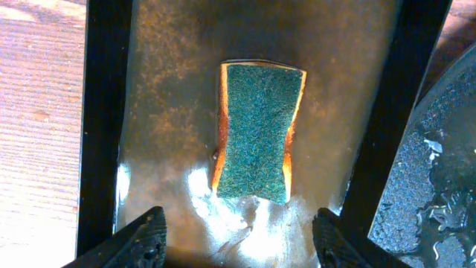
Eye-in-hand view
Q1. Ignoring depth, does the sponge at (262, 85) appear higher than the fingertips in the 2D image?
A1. Yes.

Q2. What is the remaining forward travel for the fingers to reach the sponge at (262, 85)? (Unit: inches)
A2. It's 2.7 inches.

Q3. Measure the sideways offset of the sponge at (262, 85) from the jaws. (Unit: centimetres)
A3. Something like 1.4 centimetres to the right.

